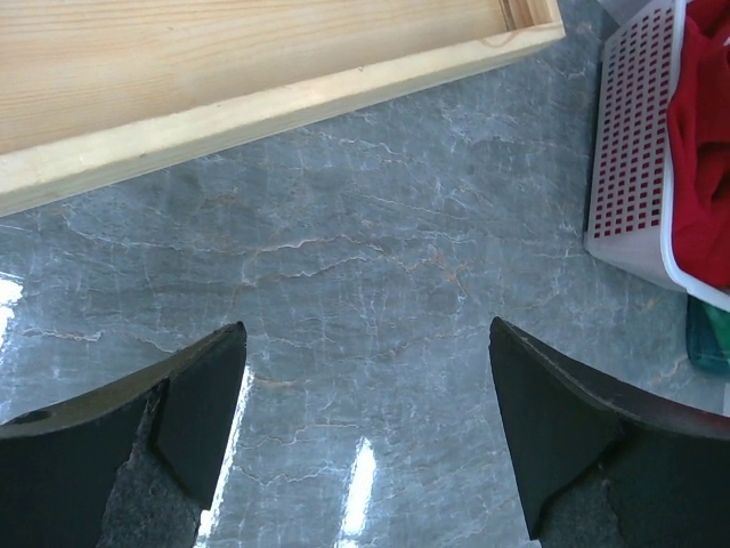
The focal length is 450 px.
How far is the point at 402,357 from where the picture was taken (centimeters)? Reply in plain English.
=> Measured from the camera, the point at 402,357 is 36.3 cm away.
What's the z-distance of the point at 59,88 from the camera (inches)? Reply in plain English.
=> In this image, the depth of the point at 59,88 is roughly 9.4 in.
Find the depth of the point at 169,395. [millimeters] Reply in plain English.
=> From the viewpoint of this photo, the point at 169,395 is 94 mm away.
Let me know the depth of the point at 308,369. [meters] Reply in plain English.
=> The point at 308,369 has a depth from the camera of 0.318 m.
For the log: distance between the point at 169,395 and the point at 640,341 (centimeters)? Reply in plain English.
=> The distance of the point at 169,395 from the point at 640,341 is about 62.3 cm.
